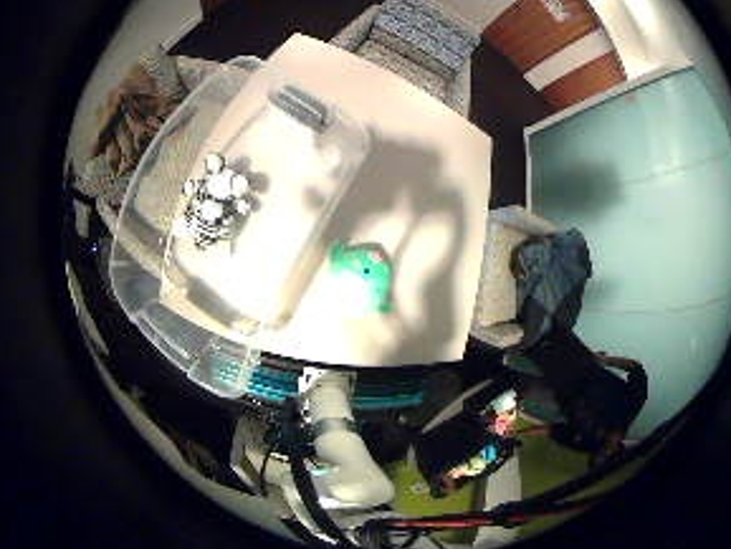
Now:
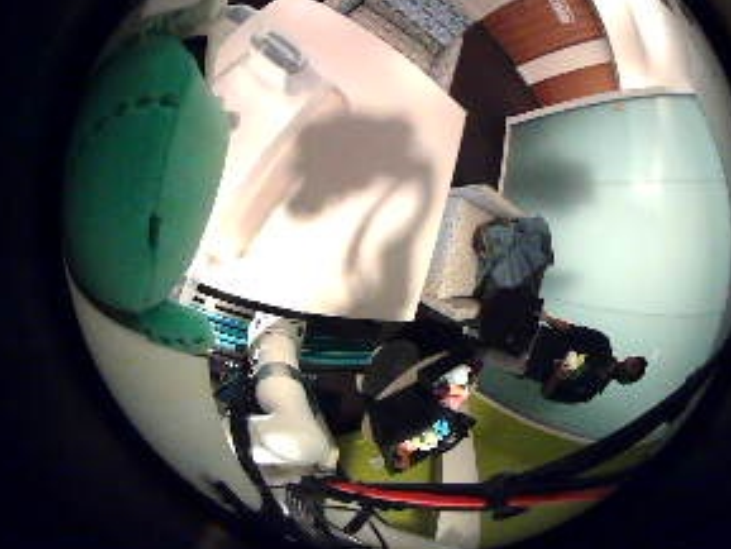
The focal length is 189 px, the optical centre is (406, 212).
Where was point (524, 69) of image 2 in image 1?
[532, 75]
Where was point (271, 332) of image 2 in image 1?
[322, 385]
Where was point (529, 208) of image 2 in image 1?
[560, 220]
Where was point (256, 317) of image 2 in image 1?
[306, 372]
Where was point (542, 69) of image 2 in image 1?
[549, 72]
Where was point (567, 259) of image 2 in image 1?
[604, 267]
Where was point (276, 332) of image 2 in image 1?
[328, 385]
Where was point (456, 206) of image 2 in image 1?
[490, 231]
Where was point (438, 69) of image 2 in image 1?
[455, 96]
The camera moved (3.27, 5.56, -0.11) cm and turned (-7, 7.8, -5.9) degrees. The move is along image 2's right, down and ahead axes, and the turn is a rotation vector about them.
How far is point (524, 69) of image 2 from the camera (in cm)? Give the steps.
Match in image 1: (532, 75)
Lens distortion: too large to triangulate
Estimated depth ≈ 307.8 cm
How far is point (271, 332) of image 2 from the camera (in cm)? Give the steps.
Match in image 1: (322, 385)
Lens distortion: too large to triangulate
Estimated depth ≈ 34.5 cm
